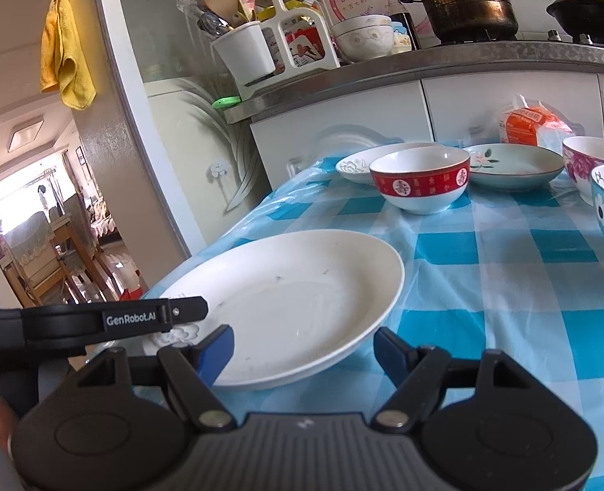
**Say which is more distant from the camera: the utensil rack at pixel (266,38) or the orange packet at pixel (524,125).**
That would be the utensil rack.

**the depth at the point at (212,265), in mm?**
I'd estimate 256mm.

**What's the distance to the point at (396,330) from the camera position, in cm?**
Its depth is about 16.8cm.

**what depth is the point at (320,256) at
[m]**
It's 0.244m away.

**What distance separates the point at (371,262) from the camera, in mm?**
Looks like 192mm.

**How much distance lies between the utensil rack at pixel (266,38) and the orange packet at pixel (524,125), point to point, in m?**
Roughly 0.523m in a straight line.

